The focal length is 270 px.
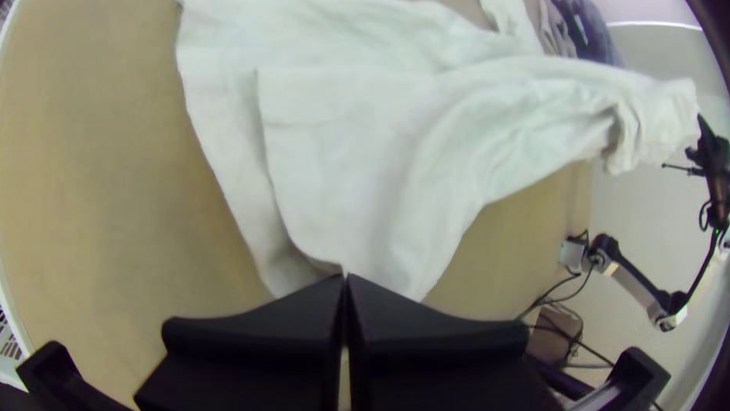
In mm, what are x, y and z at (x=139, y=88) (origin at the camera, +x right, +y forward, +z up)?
(-154, 123, 84)

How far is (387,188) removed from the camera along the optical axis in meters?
0.200

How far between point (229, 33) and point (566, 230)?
68.7 centimetres

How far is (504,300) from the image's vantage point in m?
0.372

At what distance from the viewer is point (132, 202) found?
0.132 meters

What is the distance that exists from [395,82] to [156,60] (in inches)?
7.52

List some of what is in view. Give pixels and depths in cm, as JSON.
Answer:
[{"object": "t-shirt", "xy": [347, 153], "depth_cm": 19.4}]

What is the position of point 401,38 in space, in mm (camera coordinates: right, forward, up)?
(37, 213, 156)

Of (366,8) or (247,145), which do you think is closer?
(247,145)

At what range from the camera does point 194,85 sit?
14.2cm

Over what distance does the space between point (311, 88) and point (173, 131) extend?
104 mm

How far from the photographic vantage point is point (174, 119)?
14.1cm

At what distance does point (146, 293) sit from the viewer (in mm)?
142

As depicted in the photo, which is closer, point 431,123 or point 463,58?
point 431,123

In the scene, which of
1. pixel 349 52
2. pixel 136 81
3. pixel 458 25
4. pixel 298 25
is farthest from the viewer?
pixel 458 25

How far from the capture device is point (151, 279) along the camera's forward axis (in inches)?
5.68

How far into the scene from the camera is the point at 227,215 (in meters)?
0.170

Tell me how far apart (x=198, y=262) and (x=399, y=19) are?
0.268m
